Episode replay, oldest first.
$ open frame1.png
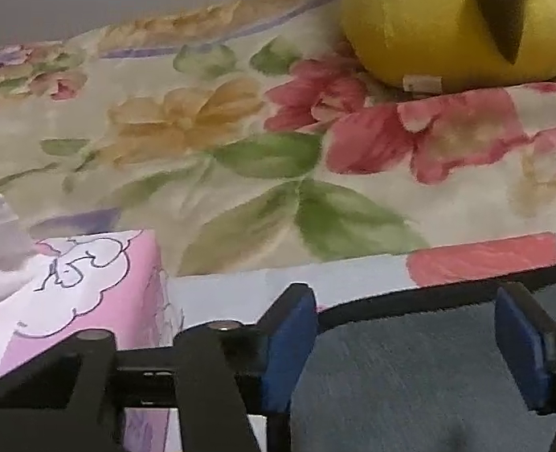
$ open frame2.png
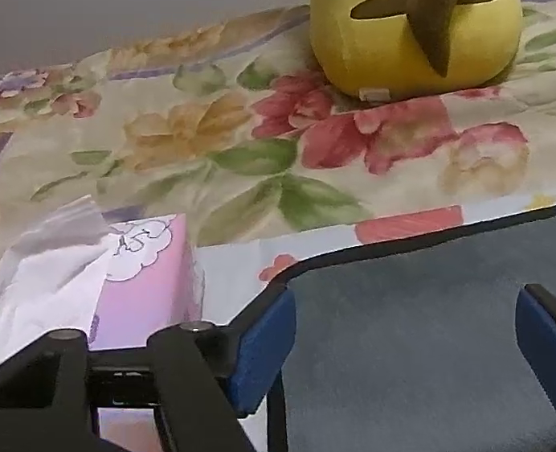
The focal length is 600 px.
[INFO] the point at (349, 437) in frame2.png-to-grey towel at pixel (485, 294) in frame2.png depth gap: 65 mm.
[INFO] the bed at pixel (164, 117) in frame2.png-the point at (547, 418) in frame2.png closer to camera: The point at (547, 418) in frame2.png.
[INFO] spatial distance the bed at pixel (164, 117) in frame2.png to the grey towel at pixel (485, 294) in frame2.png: 459 mm.
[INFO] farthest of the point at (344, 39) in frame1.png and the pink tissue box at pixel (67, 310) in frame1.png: The point at (344, 39) in frame1.png.
